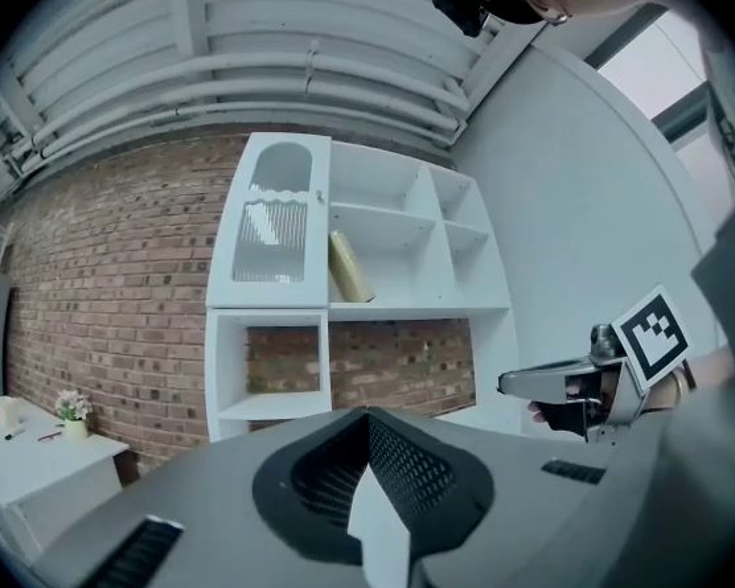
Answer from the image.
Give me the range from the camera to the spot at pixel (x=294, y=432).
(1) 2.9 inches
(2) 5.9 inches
(1)
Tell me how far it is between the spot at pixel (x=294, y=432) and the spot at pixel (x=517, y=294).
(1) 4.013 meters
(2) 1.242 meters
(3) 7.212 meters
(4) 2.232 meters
(2)
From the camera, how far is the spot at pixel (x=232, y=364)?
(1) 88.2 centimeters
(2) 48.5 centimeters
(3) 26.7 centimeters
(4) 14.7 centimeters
(2)
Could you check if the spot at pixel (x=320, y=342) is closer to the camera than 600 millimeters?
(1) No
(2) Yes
(2)
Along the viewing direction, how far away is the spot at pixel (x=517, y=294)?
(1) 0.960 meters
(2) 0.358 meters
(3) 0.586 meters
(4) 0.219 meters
(1)
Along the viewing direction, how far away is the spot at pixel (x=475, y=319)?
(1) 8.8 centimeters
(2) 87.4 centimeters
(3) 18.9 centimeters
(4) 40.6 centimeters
(2)
